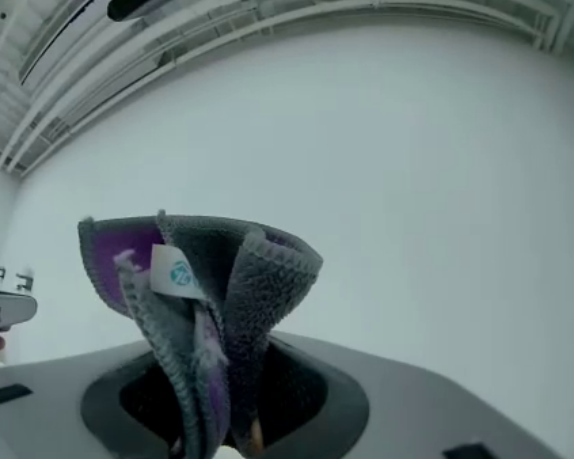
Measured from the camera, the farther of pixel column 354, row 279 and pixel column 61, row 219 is pixel column 61, row 219.
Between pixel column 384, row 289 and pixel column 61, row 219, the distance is 158.8 cm.
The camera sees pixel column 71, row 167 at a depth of 92.9 cm.
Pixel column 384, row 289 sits 46.7 cm from the camera.
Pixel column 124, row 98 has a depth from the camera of 102.5 cm.
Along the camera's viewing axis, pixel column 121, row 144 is 86.4 cm out.
